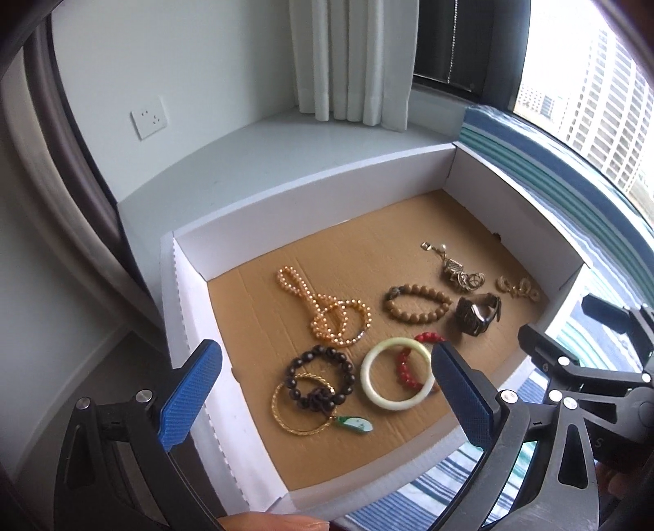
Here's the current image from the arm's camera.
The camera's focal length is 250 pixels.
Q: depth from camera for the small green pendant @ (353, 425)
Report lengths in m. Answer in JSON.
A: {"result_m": 0.210}
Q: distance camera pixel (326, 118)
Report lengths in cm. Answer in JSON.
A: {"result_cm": 61.5}
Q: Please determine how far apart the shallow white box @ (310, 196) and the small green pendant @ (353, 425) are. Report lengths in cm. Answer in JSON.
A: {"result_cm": 26.2}
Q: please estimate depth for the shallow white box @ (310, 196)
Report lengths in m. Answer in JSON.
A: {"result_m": 0.302}
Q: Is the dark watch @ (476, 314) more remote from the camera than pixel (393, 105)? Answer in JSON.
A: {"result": false}
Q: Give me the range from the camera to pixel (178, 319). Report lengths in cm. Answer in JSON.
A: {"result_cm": 18.3}
